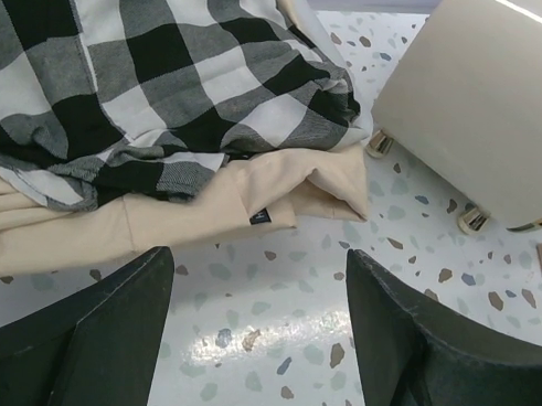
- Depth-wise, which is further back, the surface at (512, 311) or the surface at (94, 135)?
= surface at (512, 311)
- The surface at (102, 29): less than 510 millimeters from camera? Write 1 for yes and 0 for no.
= 1
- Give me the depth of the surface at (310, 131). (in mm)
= 282
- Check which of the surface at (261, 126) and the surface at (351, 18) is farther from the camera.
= surface at (351, 18)
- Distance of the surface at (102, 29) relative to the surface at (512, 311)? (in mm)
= 437
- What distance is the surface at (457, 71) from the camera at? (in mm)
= 305
